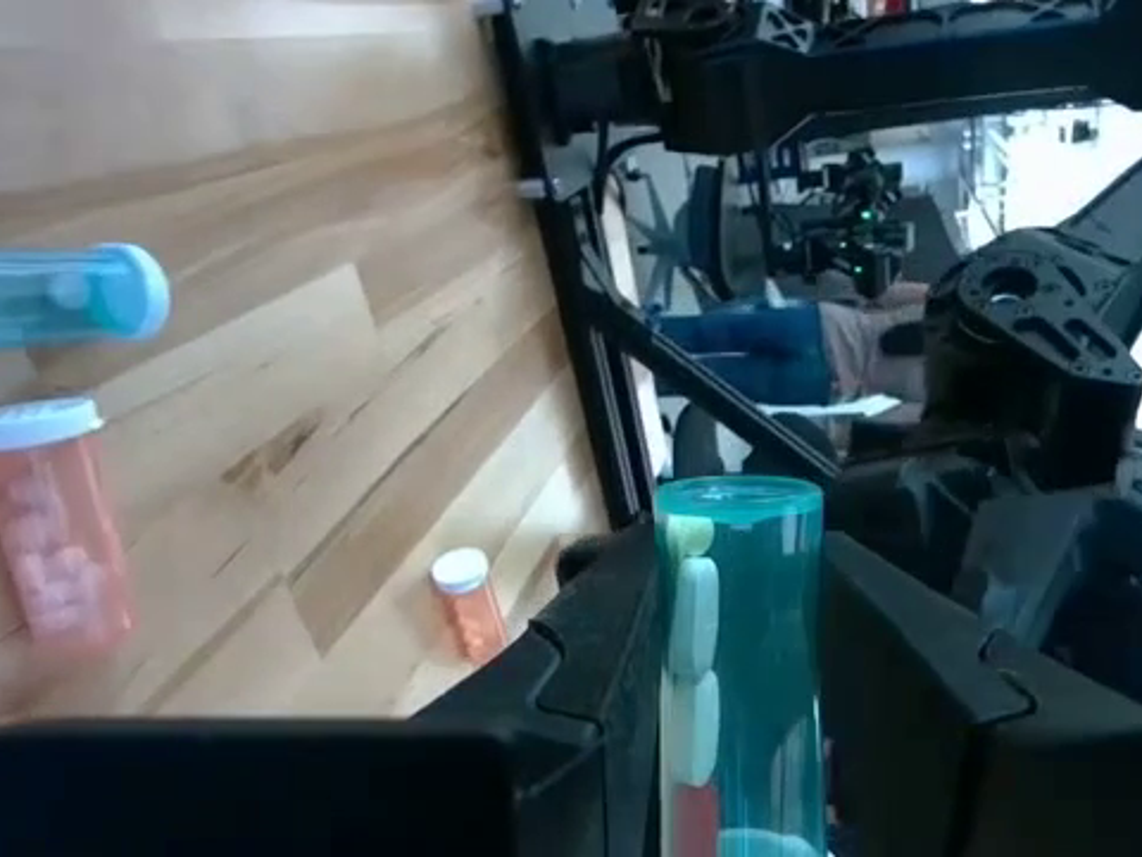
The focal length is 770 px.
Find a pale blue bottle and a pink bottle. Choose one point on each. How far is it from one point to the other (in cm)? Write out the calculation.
Pale blue bottle: pixel (32, 301), depth ≈ 19.1 cm
Pink bottle: pixel (44, 536), depth ≈ 19.6 cm
Gap across the image ≈ 6.0 cm
Depth gap = 19.6 - 19.1 = 0.5 cm
Distance = √(gap across the image² + depth gap²) = √(6.0² + 0.5²) = 6.0 cm
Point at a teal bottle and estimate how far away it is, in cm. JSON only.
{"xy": [741, 643], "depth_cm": 9.1}
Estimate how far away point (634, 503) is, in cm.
63.5
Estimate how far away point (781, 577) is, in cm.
9.2
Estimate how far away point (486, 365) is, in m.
0.443
